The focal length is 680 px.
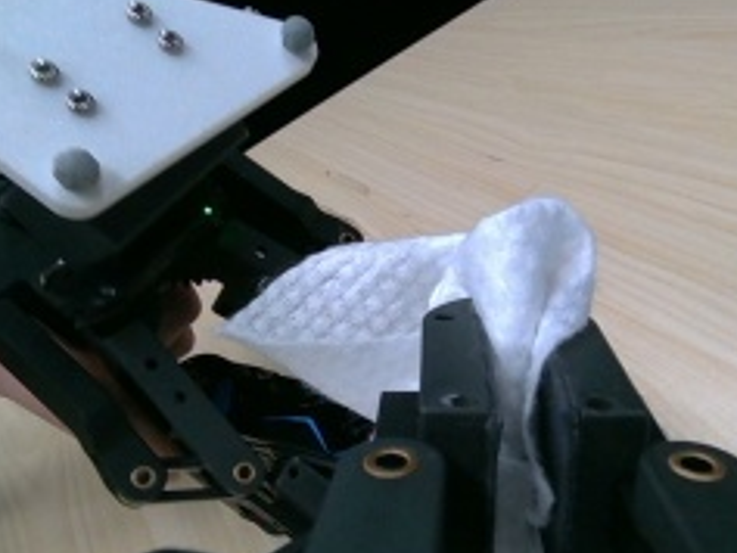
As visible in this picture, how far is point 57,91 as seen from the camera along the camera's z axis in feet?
0.372

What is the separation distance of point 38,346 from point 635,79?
336 mm

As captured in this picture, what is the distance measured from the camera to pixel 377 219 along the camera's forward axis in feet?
1.225

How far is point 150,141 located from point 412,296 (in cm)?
5.1

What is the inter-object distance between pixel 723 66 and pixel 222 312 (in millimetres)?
293

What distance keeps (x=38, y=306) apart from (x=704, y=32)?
14.97 inches

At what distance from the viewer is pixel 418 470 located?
66mm

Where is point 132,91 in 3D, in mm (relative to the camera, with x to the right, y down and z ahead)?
(-39, -31, 119)

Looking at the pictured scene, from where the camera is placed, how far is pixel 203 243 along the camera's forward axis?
0.179 metres

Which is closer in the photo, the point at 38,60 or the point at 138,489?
the point at 38,60

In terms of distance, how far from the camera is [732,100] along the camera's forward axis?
31.7 cm

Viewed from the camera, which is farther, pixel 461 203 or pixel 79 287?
pixel 461 203

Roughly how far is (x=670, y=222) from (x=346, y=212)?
0.185 metres

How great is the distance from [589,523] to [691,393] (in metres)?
0.152

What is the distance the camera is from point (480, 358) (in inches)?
3.29

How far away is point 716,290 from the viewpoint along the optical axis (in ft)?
0.755

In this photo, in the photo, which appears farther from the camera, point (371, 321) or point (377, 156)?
point (377, 156)

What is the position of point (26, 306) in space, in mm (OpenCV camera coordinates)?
(-77, 7, 160)

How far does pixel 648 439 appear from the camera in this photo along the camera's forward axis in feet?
0.231

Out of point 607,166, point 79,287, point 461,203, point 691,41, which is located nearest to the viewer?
point 79,287

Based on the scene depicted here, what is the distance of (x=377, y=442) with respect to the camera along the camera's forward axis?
0.072 m

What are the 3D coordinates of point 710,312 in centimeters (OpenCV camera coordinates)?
(11.9, 1.2, 22.4)

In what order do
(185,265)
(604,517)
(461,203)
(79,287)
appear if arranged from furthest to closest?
1. (461,203)
2. (185,265)
3. (79,287)
4. (604,517)
